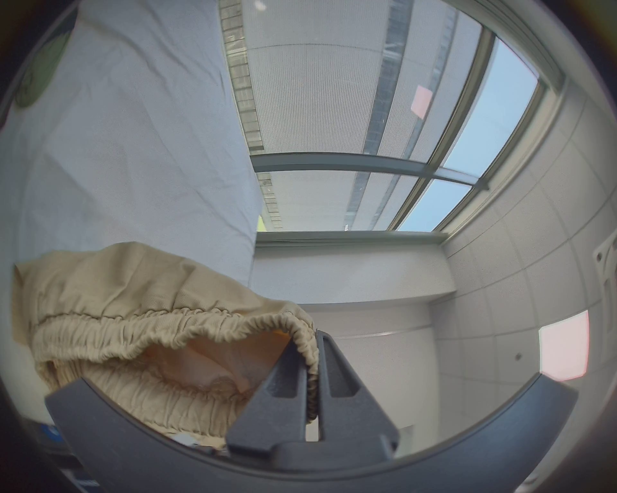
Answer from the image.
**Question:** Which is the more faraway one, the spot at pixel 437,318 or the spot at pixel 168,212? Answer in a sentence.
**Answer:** The spot at pixel 437,318 is more distant.

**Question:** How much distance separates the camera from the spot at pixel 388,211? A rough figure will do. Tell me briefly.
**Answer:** 1.9 m from the camera.

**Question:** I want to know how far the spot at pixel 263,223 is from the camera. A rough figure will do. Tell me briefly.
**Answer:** Around 2.0 m.

